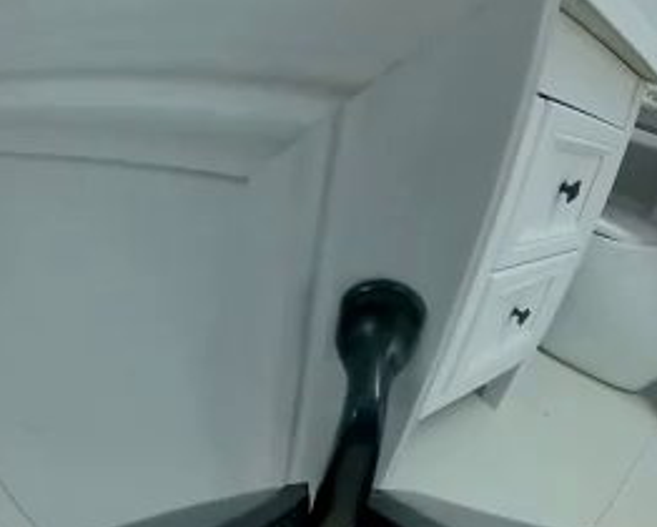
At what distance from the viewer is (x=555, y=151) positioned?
434 millimetres

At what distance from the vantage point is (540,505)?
58.4 cm

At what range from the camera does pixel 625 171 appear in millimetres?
1189

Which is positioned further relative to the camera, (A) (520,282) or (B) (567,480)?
(B) (567,480)

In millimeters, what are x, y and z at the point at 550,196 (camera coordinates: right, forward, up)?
(304, 478, 98)

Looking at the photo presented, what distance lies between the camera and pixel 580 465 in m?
0.672

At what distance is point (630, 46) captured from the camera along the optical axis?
37.6 cm

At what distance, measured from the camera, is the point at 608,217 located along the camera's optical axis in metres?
0.872

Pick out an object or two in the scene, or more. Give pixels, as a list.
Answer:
- black handle (377,332)

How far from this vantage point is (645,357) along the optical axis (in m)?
0.836

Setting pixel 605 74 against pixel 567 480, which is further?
pixel 567 480

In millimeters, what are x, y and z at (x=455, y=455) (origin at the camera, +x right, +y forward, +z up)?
(258, 678, -385)

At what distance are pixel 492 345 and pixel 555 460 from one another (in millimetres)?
381

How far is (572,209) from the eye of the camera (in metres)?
0.542

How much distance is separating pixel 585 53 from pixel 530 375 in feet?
2.689

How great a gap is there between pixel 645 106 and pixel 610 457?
0.819 meters

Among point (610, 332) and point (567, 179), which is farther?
point (610, 332)

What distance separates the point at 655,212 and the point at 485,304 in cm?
108.8
